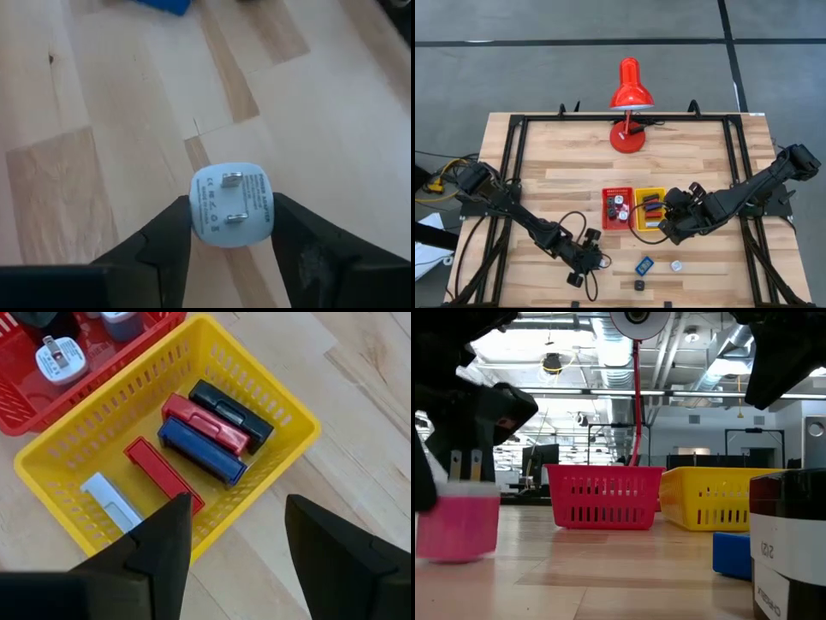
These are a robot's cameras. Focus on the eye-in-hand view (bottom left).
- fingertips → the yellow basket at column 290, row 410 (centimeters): 12.2
